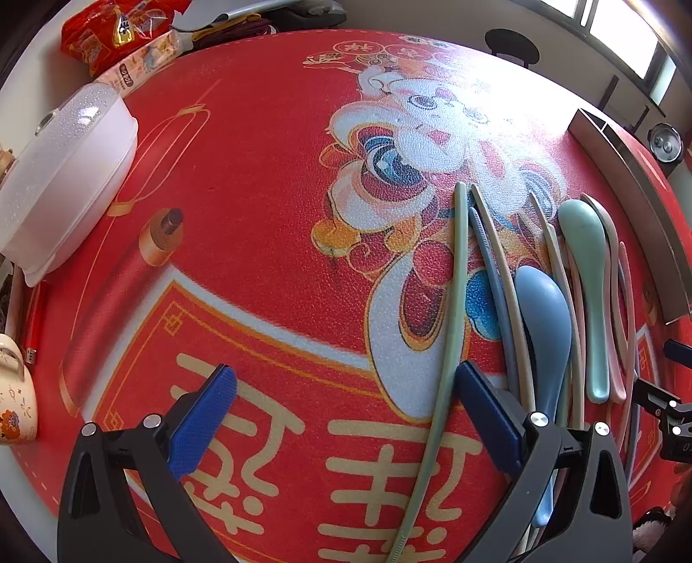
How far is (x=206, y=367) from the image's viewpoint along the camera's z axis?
116 mm

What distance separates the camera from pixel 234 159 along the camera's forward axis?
6.70 inches

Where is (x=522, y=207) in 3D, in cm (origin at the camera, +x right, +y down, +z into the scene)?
(12.5, -5.7, 15.1)

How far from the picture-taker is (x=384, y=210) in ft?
0.486

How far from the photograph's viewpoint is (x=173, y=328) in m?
0.124

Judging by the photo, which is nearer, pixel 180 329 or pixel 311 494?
pixel 311 494

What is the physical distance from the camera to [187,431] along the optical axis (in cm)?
6.8

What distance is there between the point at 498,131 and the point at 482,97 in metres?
0.077

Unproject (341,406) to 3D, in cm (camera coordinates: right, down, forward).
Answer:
(-0.1, 5.2, 11.0)

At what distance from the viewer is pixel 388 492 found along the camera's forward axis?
0.094 metres

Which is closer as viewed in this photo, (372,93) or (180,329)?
(180,329)

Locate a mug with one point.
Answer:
(13, 389)

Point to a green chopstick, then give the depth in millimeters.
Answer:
(454, 303), 126 millimeters

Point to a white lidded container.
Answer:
(60,173)

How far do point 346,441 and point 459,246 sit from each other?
0.376ft

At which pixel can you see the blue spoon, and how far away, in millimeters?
(542, 312), 107 millimeters

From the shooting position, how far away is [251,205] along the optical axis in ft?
0.499

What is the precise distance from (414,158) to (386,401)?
0.154m

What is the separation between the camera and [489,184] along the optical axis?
0.517 ft

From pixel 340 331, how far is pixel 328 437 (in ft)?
0.163

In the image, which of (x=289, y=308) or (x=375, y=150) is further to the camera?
(x=375, y=150)
